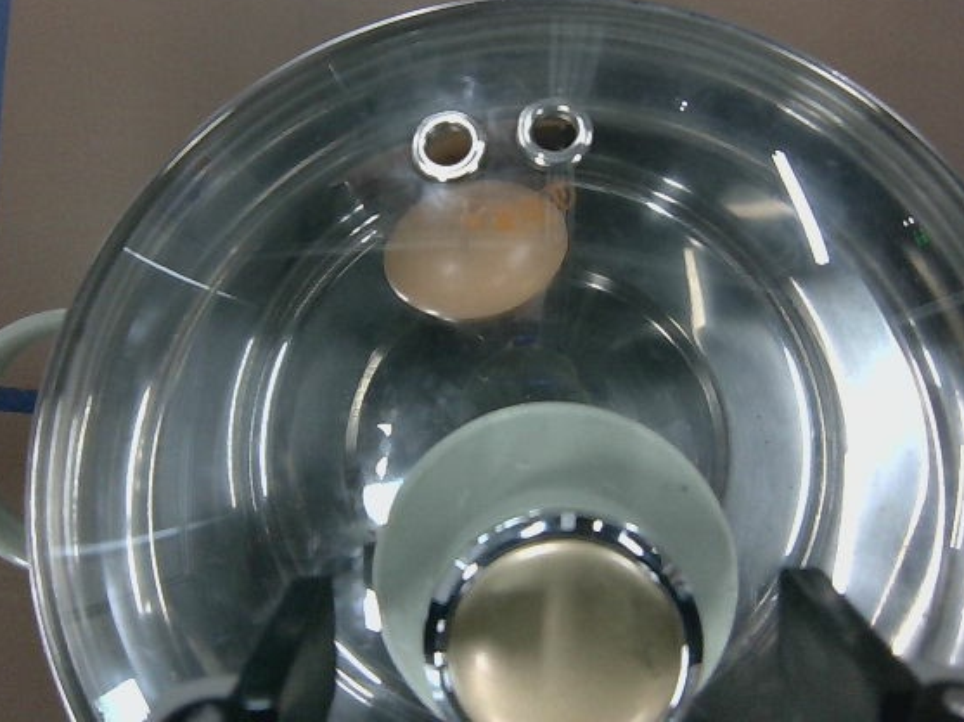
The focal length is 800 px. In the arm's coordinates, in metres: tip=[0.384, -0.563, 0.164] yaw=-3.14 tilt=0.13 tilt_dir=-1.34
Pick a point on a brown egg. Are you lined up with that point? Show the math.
Brown egg: pixel (475, 251)
Where the gripper would land: (552, 601)
Error right in the image: about -0.019 m
Error up in the image: about 0.079 m
Image right, in the arm's axes = (cos(yaw), sin(yaw)) = (cos(-3.14), sin(-3.14)) = (-1.000, -0.002)
Image up, in the arm's axes = (-sin(yaw), cos(yaw)) = (0.002, -1.000)
Move = error right * image right + error up * image up = -0.019 * (-1.000, -0.002) + 0.079 * (0.002, -1.000) = (0.019, -0.079) m
Target = tip + move = (0.384, -0.563) + (0.019, -0.079) = (0.403, -0.642) m
Length of the move = sqrt(0.019^2 + (-0.079)^2) = 0.081 m
Lined up (within 0.02 m)? 0.081 >= 0.02, so no
